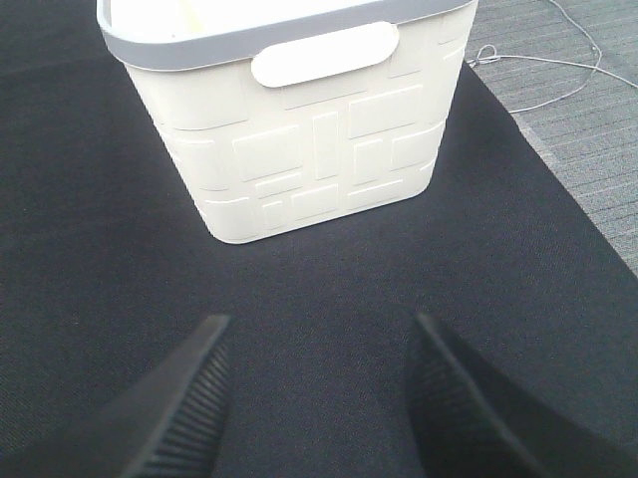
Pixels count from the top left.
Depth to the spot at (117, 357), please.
35.1 cm
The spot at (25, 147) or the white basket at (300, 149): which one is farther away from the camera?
the spot at (25, 147)
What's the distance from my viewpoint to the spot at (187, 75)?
26.0 cm
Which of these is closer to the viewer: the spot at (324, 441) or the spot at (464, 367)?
the spot at (464, 367)
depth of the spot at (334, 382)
33.1 cm
